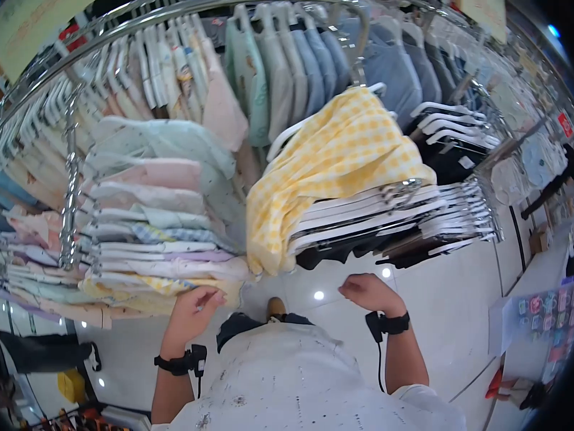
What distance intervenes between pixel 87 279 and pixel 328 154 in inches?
19.33

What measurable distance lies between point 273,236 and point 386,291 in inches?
10.23

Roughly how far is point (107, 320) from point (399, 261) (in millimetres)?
1071

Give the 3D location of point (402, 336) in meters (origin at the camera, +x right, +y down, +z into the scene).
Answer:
(0.231, 0.238, 0.344)

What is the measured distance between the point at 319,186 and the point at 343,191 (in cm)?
4.1

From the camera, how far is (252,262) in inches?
19.64

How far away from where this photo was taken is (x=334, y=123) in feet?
0.985

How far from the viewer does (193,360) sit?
328 mm

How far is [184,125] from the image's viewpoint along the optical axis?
15.84 inches

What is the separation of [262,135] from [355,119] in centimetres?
37.7

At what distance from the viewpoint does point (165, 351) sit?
0.969ft

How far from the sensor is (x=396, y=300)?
1.229 ft

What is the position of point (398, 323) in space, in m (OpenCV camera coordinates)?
(0.219, 0.208, 0.353)

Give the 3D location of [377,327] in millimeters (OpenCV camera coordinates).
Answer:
(190, 229, 384)

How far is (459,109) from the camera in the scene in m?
0.430

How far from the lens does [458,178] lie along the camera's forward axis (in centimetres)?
50.1

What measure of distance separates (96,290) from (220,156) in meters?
0.430

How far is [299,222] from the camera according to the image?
1.131 ft
